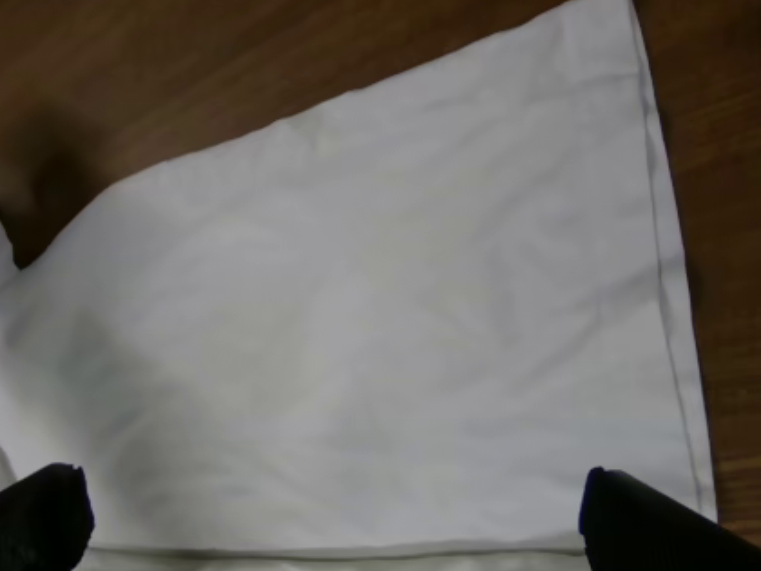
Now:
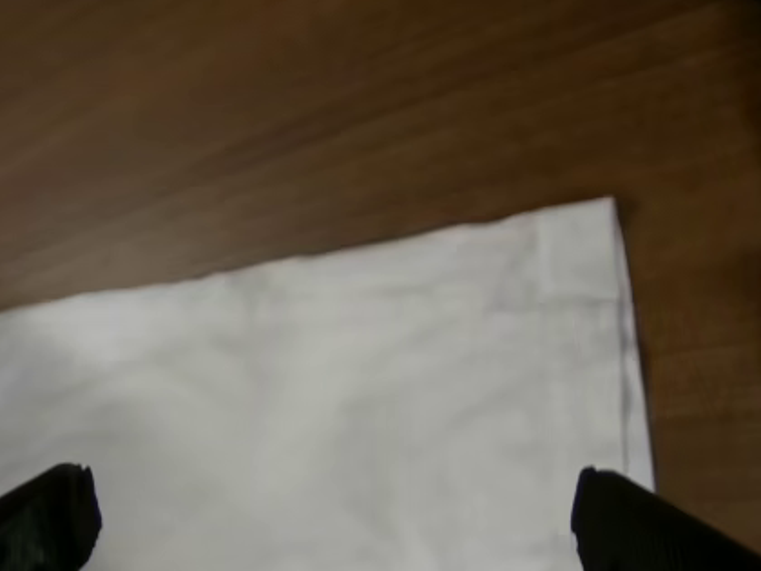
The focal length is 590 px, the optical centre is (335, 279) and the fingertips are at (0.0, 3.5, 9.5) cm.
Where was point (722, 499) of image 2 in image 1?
[739, 230]
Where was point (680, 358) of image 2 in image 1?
[696, 115]
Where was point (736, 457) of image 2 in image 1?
[750, 191]
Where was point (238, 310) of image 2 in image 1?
[297, 151]
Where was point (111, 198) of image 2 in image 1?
[178, 74]
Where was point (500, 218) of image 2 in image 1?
[528, 20]
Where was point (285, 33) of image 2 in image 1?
out of view
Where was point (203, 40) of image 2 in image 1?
out of view
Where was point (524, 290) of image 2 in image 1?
[553, 81]
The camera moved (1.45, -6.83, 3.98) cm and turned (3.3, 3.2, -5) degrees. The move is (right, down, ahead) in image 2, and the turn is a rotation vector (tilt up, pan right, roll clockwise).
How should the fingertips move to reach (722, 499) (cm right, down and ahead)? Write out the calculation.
Same point in image 1: (739, 230)
Lens distortion: small
With the camera's turn undone = (739, 230) rotated by (-3.3, -3.2, 5) degrees = (693, 298)
Shift in y = 298 - 499 = -201 px
Pixels from centre = 298 - 279 = 19 px
Depth = (focal length × move down - pixels from centre × move ahead) / shift = (590 × (-6.83) - 19 × 3.98) / (-201) = (-4029.7 - 75.62) / (-201) = -4105.32 / (-201) = 20.4 cm
Right of the camera ≈ 13.6 cm
Down from the camera ≈ 7.7 cm
From the fingertips = (right, down, depth) - fingertips = (13.6, 7.7, 20.4) - (0.0, 3.5, 9.5) = (13.6, 4.2, 10.9) cm
Between the fingers? no
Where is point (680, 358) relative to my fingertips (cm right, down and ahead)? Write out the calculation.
Same point in image 1: (696, 115)
Lens distortion: small
With the camera's turn undone = (696, 115) rotated by (-3.3, -3.2, 5) degrees = (659, 185)
Shift in y = 185 - 358 = -173 px
Pixels from centre = 185 - 279 = -94 px
Depth = (focal length × move down - pixels from centre × move ahead) / shift = (590 × (-6.83) - (-94) × 3.98) / (-173) = (-4029.7 - (-374.12)) / (-173) = -3655.58 / (-173) = 21.1 cm
Right of the camera = (x - centre x) × depth / focal length = (680 - 335) × 21.1 / 590 = 12.3 cm
Down from the camera = (y - centre y) × depth / focal length = (358 - 279) × 21.1 / 590 = 2.8 cm
From the fingertips = (right, down, depth) - fingertips = (12.3, 2.8, 21.1) - (0.0, 3.5, 9.5) = (12.3, -0.7, 11.6) cm
Between the fingers? no
